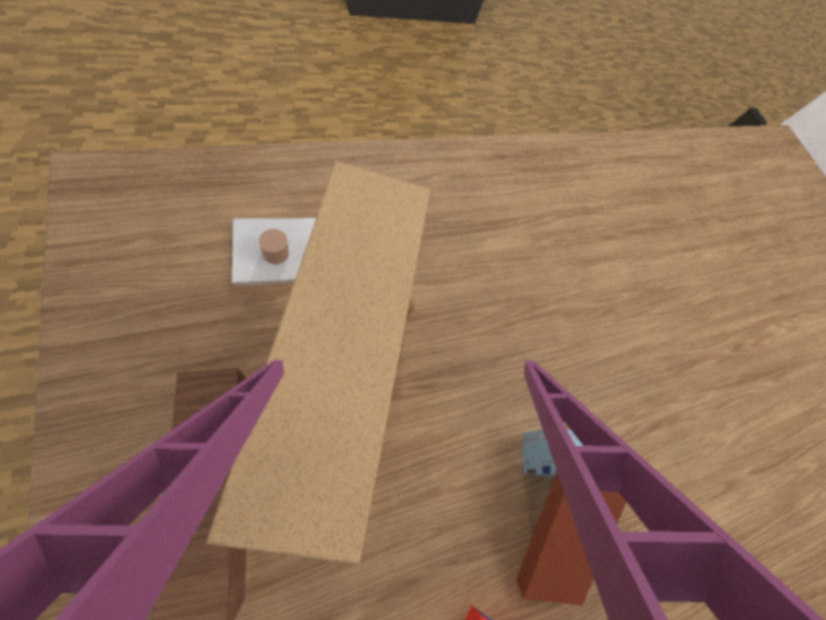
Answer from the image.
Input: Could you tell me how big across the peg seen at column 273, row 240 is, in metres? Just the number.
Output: 0.028
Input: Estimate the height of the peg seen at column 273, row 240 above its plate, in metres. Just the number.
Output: 0.029
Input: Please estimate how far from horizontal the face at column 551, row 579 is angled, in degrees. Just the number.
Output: 37
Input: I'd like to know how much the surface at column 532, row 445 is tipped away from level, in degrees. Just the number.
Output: 90
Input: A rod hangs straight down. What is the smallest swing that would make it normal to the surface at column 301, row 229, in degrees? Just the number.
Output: 0
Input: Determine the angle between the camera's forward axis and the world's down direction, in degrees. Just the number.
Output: 23
